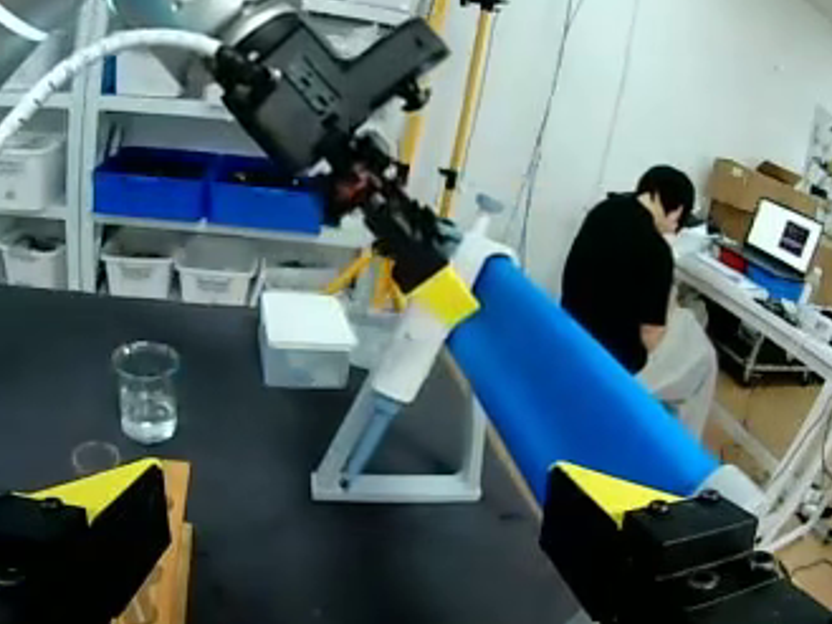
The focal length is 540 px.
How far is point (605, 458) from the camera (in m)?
0.185
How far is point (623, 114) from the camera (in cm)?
254.3
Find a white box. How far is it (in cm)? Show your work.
Pixel: (307, 337)
Opposite edges: (261, 341), (355, 341)
Size in pixels = 355 - 261 = 94 px
Physical size ≈ 10.9 cm
Depth = focal length · physical size / size in pixels = 540 · 10.9 / 94 = 62.6 cm
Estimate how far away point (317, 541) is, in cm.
41.4
